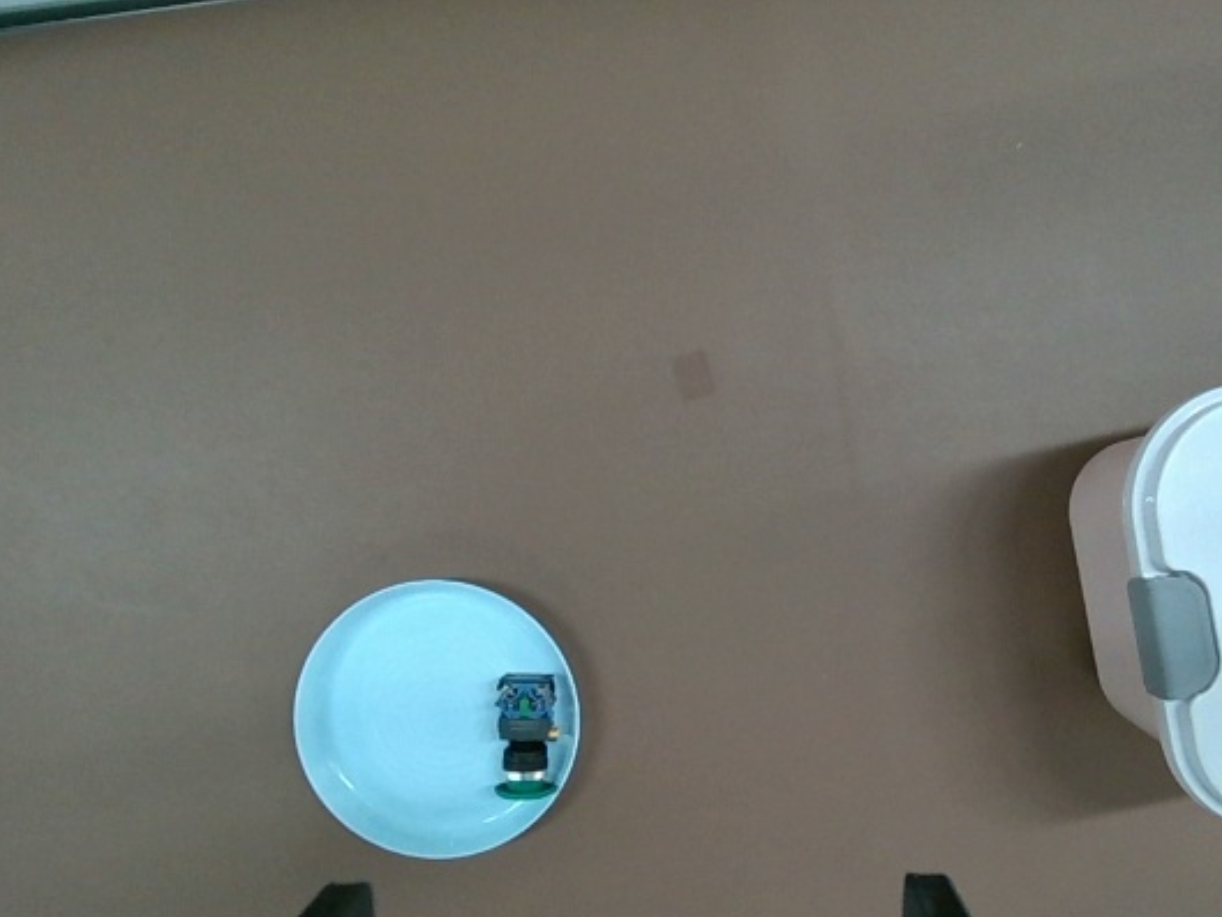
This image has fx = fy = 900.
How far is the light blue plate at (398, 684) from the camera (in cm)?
59.2
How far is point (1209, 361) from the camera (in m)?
0.604
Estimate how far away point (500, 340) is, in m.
0.589
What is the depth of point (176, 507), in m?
0.588
